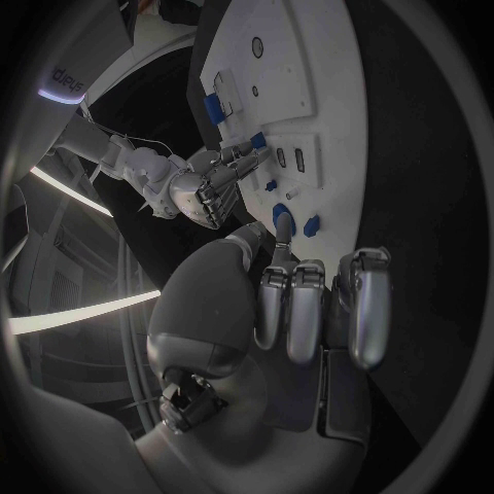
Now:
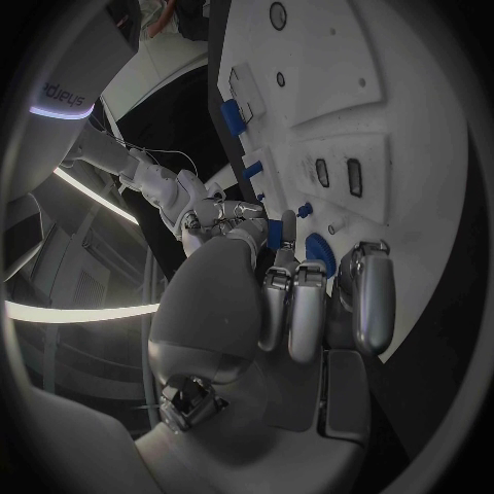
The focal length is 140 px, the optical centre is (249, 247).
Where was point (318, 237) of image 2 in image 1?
[281, 205]
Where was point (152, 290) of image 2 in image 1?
[127, 284]
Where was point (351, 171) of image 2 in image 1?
[297, 156]
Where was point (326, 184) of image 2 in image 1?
[284, 165]
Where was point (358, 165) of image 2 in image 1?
[301, 152]
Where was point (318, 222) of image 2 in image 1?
[280, 193]
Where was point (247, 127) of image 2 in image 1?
[226, 118]
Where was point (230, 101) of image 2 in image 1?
[212, 95]
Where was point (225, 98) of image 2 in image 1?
[208, 92]
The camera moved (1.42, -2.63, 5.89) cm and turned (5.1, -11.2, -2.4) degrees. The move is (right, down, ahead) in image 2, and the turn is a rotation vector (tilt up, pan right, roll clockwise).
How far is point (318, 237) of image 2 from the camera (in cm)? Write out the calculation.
In image 1: (281, 205)
Lens distortion: too large to triangulate
Depth by eye ≈ 18.0 cm
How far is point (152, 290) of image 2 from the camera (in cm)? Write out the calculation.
In image 1: (127, 284)
Lens distortion: too large to triangulate
Depth by eye ≈ 275.5 cm
